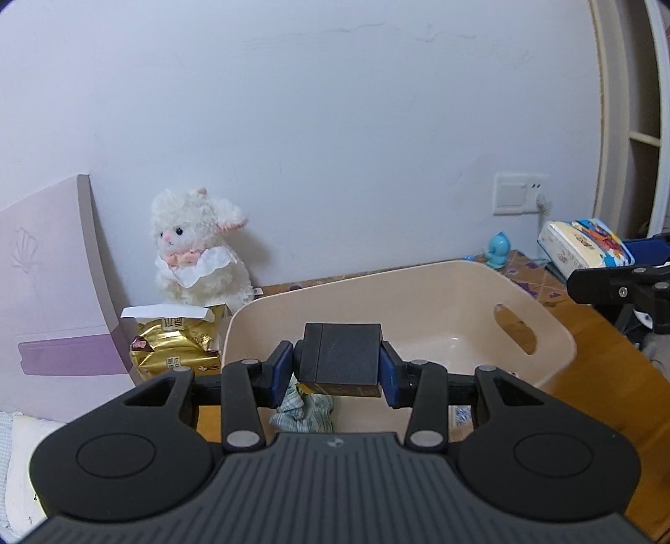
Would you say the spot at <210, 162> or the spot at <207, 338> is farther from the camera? Between the spot at <207, 338> and the spot at <210, 162>, the one that lies farther from the camera is the spot at <210, 162>.
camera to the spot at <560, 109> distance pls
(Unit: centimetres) Measured from the camera, the spot at <560, 109> is 51.5cm away.
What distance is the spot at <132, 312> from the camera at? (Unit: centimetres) The range from the camera to the spot at <132, 312> is 34.5cm.
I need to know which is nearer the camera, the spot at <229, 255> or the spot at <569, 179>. Looking at the spot at <229, 255> and the spot at <569, 179>, the camera sits closer to the spot at <229, 255>.
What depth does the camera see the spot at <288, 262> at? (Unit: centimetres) By my estimate, the spot at <288, 262> is 58.4cm from the camera.
